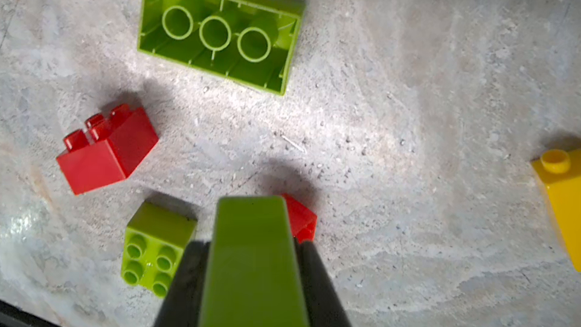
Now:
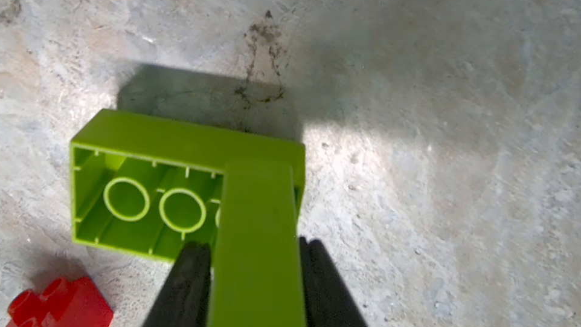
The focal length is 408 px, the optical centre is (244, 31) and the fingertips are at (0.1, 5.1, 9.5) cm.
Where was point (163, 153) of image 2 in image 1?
out of view
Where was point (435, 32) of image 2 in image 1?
out of view
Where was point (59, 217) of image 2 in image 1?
[125, 58]
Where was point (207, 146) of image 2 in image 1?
out of view
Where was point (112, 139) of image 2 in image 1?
out of view
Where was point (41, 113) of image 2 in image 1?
out of view
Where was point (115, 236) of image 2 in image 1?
[166, 50]
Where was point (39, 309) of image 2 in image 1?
[107, 121]
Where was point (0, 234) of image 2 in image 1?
[82, 70]
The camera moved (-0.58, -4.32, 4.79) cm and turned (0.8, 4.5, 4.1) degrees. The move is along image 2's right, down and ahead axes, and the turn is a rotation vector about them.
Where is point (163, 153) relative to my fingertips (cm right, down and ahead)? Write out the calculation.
Same point in image 1: out of view, so can't triangulate
Depth by eye ~ 11.1 cm
Right of the camera ~ -2.2 cm
Down from the camera ~ 3.1 cm
From the fingertips = (right, down, depth) - fingertips = (-2.2, 3.1, 11.1) - (0.1, 5.1, 9.5) = (-2.3, -2.0, 1.6) cm
Between the fingers? no
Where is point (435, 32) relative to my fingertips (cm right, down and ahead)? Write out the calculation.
Same point in image 1: out of view, so can't triangulate
Depth by eye ~ 11.6 cm
Right of the camera = (x - centre x) * depth / focal length = (435 - 244) * 11.6 / 408 = 5.4 cm
Down from the camera = (y - centre y) * depth / focal length = (32 - 31) * 11.6 / 408 = 0.0 cm
From the fingertips = (right, down, depth) - fingertips = (5.4, 0.0, 11.6) - (0.1, 5.1, 9.5) = (5.3, -5.1, 2.1) cm
Between the fingers? no
